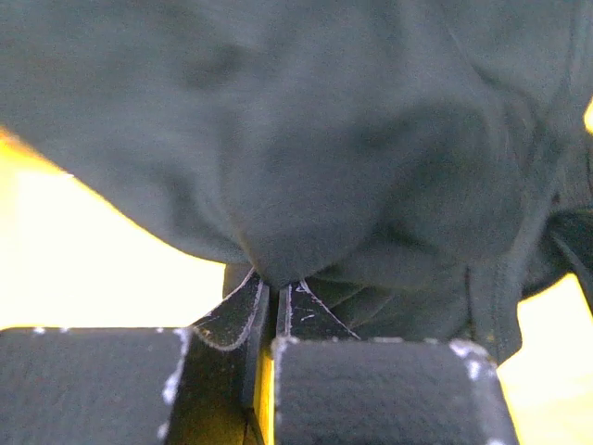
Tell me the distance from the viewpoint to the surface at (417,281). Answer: approximately 16.7 cm
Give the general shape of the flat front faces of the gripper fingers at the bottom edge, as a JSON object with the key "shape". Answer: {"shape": "roughly rectangular"}
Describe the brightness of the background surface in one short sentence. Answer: The background is very bright and overexposed, washing out to white in places.
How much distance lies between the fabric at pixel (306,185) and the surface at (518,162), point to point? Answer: approximately 11.1 cm
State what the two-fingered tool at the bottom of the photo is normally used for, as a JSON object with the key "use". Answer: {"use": "gripping and holding objects"}
